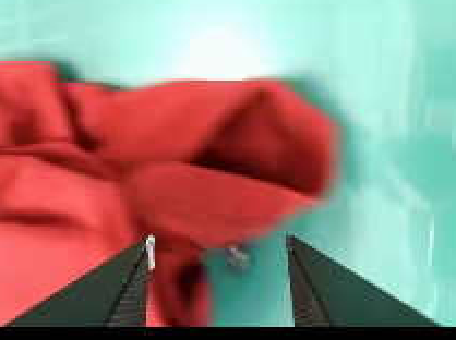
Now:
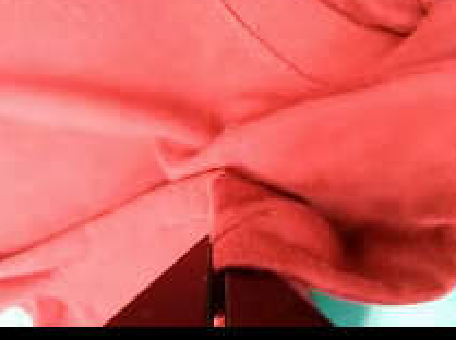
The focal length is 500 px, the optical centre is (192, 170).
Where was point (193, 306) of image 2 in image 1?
on the gripper
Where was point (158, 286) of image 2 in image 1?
on the gripper
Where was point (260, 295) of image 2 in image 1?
on the gripper
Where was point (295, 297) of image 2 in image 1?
on the gripper
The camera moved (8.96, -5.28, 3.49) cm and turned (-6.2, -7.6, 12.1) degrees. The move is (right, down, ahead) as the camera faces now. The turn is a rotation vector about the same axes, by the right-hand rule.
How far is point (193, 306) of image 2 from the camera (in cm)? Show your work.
In image 1: it moves with the camera, so can't triangulate
Estimated depth ≈ 11.5 cm
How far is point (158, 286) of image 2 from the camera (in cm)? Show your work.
In image 1: it moves with the camera, so can't triangulate
Estimated depth ≈ 12.5 cm
